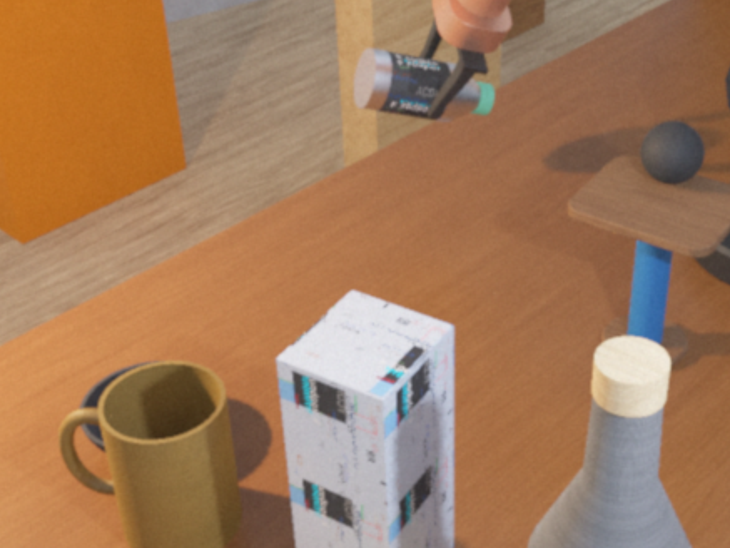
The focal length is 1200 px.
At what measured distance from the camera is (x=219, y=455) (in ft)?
2.52

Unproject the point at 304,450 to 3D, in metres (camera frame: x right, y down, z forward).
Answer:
(-0.033, 0.097, 0.663)

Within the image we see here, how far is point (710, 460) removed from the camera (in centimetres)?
84.8

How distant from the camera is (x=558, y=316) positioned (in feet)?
3.27

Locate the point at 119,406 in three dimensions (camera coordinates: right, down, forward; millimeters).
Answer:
(-159, 86, 792)

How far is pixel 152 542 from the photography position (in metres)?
0.79

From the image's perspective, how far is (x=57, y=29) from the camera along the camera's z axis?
2.17 m

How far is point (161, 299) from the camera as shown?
103.9 cm

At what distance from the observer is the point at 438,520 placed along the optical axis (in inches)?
28.21

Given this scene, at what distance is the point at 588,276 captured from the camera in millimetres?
1041

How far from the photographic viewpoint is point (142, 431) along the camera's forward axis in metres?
0.82
